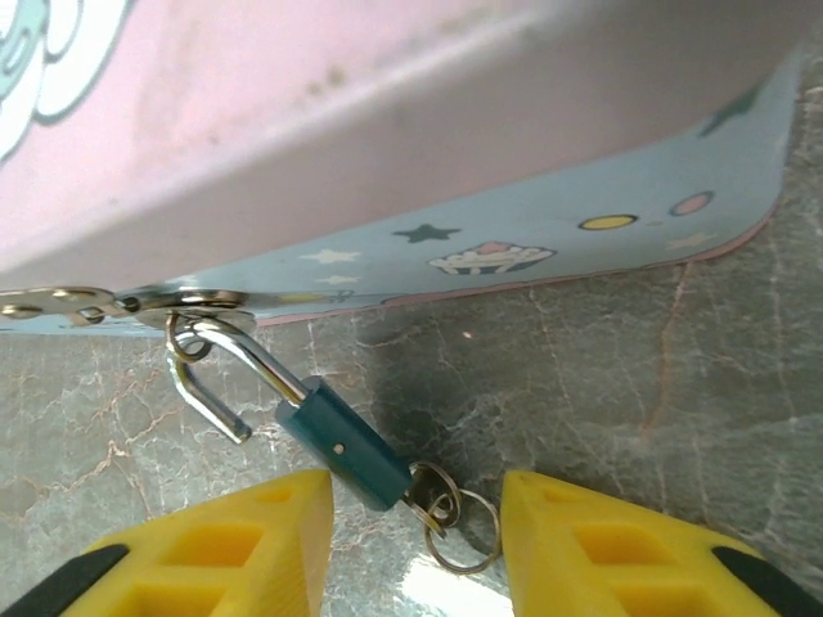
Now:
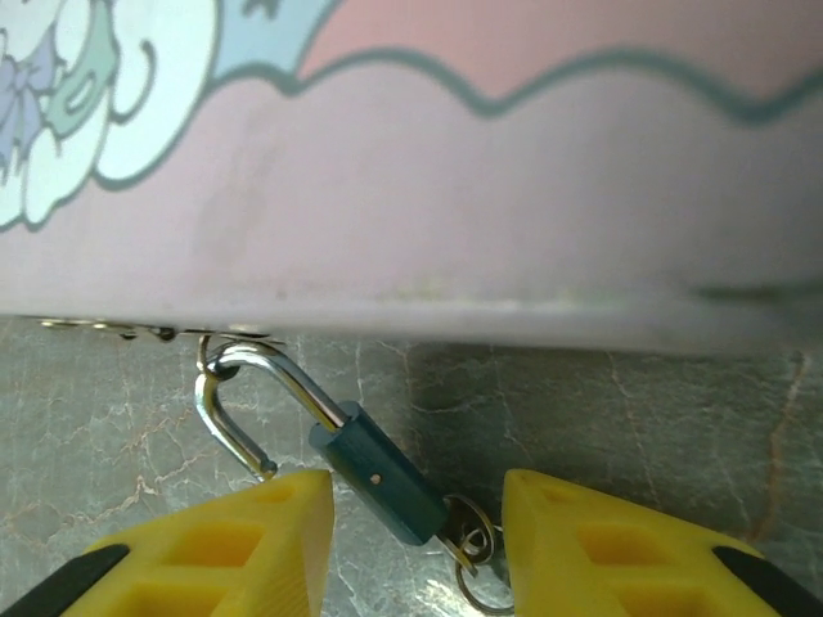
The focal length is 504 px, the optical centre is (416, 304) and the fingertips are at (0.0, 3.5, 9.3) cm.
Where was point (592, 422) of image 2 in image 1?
[513, 339]
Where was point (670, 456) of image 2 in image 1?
[579, 362]
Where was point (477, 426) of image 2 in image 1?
[415, 354]
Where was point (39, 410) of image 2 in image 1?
[12, 389]
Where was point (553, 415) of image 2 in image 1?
[480, 337]
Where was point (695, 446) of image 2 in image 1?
[600, 350]
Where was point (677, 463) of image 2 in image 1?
[585, 367]
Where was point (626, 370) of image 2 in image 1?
[542, 288]
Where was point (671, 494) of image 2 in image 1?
[581, 395]
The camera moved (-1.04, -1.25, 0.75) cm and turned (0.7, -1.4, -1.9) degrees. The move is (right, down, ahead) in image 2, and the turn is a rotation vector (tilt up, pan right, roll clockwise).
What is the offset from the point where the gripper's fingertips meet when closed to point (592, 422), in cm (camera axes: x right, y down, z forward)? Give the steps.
Match in image 1: (513, 339)
Lens distortion: small
Without the rotation = (513, 339) rotated by (-0.7, 1.4, 1.9) degrees = (525, 349)
Parallax in y = 349 − 422 = -73 px
Pixels from centre = 349 − 304 = 45 px
Depth = (focal length × move down − pixels from centre × move ahead) / parallax = (504 × (-1.25) − 45 × 0.75) / (-73) = (-630 − 33.75) / (-73) = -663.75 / (-73) = 9.1 cm
Right of the camera = (x − centre x) × depth / focal length = (592 − 416) × 9.1 / 504 = 3.2 cm
Down from the camera = (y − centre y) × depth / focal length = (422 − 304) × 9.1 / 504 = 2.1 cm
Offset = (right, down, depth) − fingertips = (3.2, 2.1, 9.1) − (0.0, 3.5, 9.3) = (3.2, -1.4, -0.2) cm
Would closing now pinch that exact spot? maybe
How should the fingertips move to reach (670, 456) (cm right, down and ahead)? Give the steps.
Match in image 1: (579, 362)
Lens distortion: small
Without the rotation = (579, 362) rotated by (-0.7, 1.4, 1.9) degrees = (591, 374)
Parallax in y = 374 − 456 = -82 px
Pixels from centre = 374 − 304 = 70 px
Depth = (focal length × move down − pixels from centre × move ahead) / parallax = (504 × (-1.25) − 70 × 0.75) / (-82) = (-630 − 52.5) / (-82) = -682.5 / (-82) = 8.3 cm
Right of the camera = (x − centre x) × depth / focal length = (670 − 416) × 8.3 / 504 = 4.2 cm
Down from the camera = (y − centre y) × depth / focal length = (456 − 304) × 8.3 / 504 = 2.5 cm
Offset = (right, down, depth) − fingertips = (4.2, 2.5, 8.3) − (0.0, 3.5, 9.3) = (4.2, -1.0, -1.0) cm
Would closing now pinch that exact spot? maybe
